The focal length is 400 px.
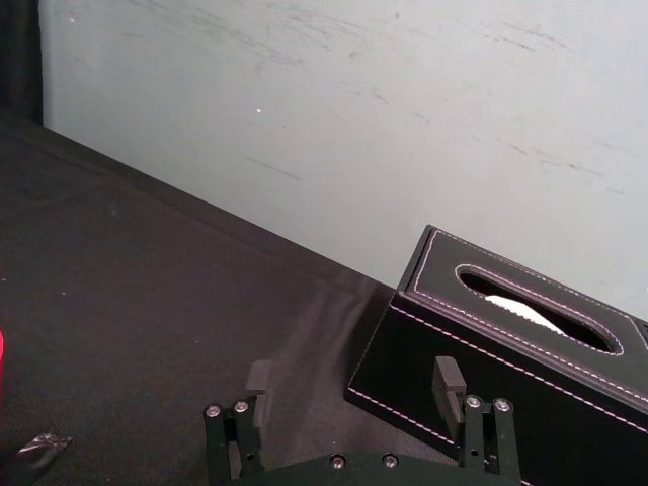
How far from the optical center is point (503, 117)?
0.58 m

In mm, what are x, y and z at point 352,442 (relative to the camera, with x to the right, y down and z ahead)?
(16, 121, 249)

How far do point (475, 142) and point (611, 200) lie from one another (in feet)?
0.71

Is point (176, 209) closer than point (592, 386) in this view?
No

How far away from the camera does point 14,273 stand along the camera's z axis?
0.28 metres

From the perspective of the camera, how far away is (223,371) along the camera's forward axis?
264mm

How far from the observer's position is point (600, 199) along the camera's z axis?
58.8 cm

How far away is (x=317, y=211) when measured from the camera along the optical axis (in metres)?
0.74

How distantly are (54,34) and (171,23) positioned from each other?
266mm

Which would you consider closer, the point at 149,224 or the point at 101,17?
the point at 149,224

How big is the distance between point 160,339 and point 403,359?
0.16 m

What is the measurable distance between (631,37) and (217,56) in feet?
1.99

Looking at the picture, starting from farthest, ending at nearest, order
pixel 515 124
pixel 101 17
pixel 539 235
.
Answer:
1. pixel 101 17
2. pixel 539 235
3. pixel 515 124

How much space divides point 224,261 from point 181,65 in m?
0.51

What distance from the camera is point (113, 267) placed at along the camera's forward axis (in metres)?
0.31

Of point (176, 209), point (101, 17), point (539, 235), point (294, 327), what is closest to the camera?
point (294, 327)

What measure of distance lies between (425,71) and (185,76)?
0.42 meters

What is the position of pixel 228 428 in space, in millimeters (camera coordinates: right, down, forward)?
(-38, 68, 150)

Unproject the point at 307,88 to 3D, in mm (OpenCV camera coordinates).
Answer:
(-34, -266, 657)

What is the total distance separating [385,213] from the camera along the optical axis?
0.70m

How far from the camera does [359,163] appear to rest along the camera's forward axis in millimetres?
678

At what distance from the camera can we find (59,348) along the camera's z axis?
0.24m

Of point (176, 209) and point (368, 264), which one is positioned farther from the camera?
point (368, 264)
